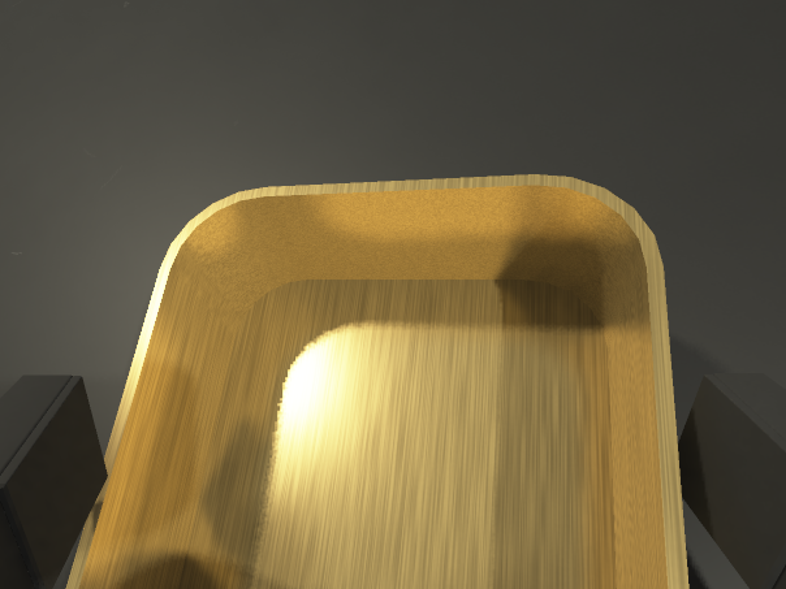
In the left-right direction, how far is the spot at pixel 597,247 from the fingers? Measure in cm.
Right: 4.6 centimeters
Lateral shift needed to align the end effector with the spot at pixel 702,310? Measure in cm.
Right: 7.9 centimeters
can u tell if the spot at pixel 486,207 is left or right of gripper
Right
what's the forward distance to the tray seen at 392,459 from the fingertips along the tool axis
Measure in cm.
2.6 centimeters
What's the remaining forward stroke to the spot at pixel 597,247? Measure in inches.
1.4 inches
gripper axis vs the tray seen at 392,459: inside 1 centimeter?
No
